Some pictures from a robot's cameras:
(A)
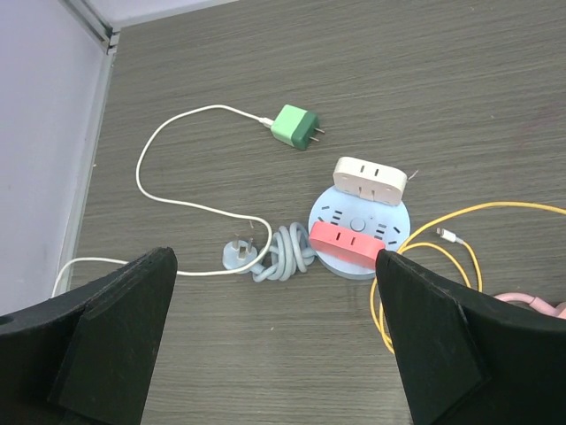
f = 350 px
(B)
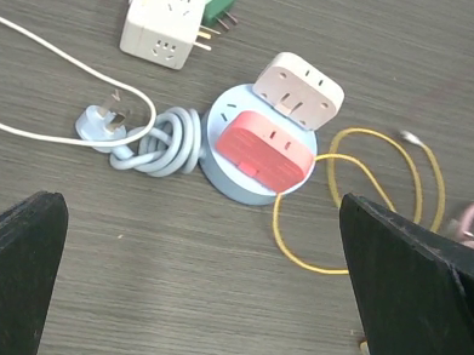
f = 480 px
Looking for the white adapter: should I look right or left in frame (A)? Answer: Right.
